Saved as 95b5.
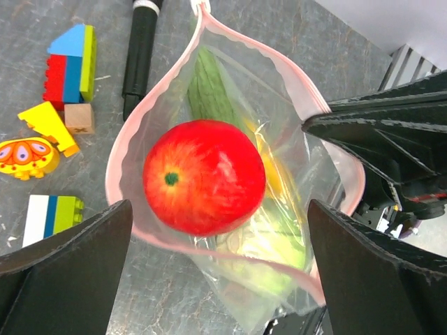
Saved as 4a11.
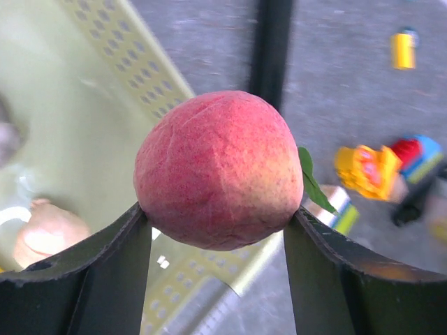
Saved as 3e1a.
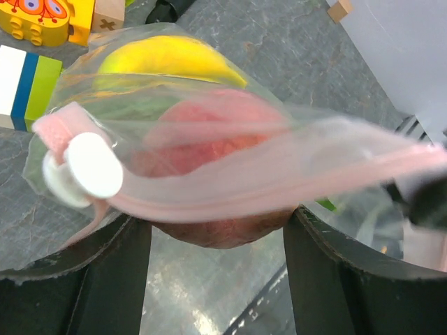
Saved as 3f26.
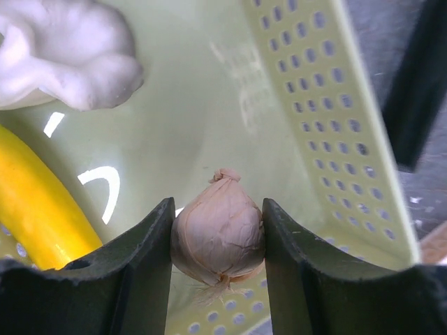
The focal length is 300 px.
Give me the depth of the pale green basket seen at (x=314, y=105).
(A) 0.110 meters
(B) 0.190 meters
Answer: (B) 0.190 meters
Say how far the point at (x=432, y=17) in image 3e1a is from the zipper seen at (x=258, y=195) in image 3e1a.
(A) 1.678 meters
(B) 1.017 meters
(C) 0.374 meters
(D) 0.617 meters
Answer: (D) 0.617 meters
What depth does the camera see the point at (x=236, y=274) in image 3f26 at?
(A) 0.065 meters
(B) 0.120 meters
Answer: (B) 0.120 meters
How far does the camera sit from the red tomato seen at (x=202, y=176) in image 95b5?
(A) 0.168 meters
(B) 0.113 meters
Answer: (A) 0.168 meters
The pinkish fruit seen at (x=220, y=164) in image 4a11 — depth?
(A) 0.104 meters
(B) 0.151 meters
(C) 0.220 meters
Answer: (A) 0.104 meters
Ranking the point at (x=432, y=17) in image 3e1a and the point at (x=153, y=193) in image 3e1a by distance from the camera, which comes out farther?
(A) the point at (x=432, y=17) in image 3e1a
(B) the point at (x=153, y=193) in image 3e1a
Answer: (A) the point at (x=432, y=17) in image 3e1a
